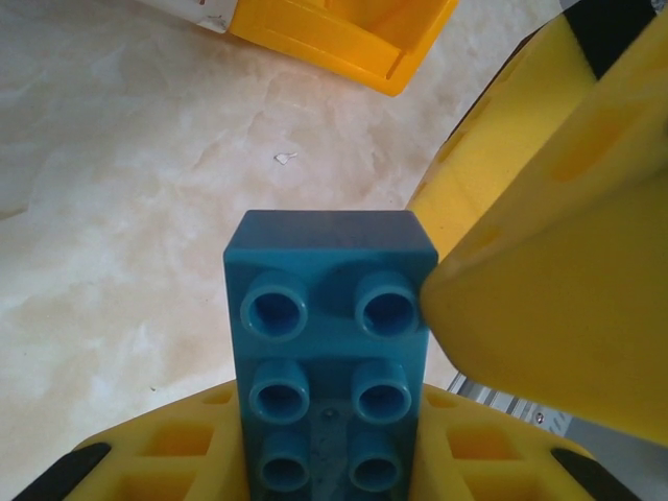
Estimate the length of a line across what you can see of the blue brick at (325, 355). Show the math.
Real span ≈ 3.1 cm
Opposite edges: (234, 355), (425, 355)
Span in the image = 425 − 234 = 191 px
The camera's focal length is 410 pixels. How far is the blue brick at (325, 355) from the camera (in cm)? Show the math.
Distance = focal length × real span ÷ span in the image = 410 × 3.1 ÷ 191 = 6.7 cm
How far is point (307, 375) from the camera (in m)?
0.067
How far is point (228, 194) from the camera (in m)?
0.234
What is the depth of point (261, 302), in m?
0.062
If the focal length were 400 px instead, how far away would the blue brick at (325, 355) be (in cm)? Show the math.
Distance = focal length × real span ÷ span in the image = 400 × 3.1 ÷ 191 = 6.5 cm
